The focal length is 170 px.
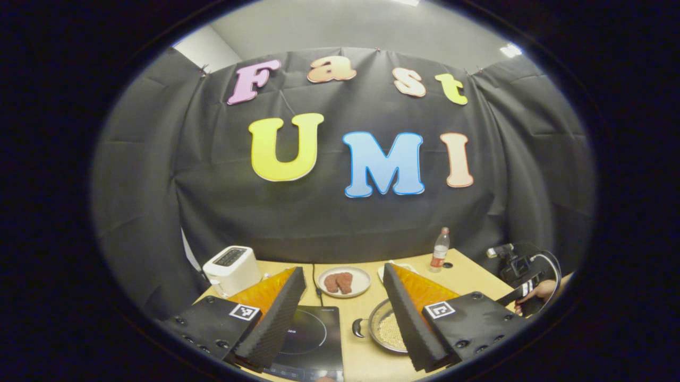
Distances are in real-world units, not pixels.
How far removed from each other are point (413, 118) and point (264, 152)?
73.4cm

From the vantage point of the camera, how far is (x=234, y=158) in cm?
68.5

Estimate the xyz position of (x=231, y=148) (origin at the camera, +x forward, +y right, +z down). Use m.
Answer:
(0.681, -0.529, -0.247)

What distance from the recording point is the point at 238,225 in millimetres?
720

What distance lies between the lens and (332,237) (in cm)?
74.9

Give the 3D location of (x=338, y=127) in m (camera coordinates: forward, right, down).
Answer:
(0.704, -0.008, -0.333)

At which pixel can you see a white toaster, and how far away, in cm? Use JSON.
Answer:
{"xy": [231, 269], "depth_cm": 41.8}

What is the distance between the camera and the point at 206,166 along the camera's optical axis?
0.678m

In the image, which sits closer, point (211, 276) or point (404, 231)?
point (211, 276)

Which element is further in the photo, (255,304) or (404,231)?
(404,231)

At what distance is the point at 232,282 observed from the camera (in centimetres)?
40.0

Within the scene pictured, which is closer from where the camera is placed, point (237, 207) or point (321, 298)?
point (321, 298)

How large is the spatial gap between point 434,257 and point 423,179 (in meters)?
0.408

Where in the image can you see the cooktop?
(313,339)

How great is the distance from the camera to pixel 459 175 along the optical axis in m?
0.737

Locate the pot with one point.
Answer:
[387, 329]

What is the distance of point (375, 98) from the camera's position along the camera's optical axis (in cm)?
69.3

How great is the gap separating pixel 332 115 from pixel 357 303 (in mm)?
872

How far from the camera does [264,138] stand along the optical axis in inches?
27.01

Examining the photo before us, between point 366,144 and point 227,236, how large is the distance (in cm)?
87.0
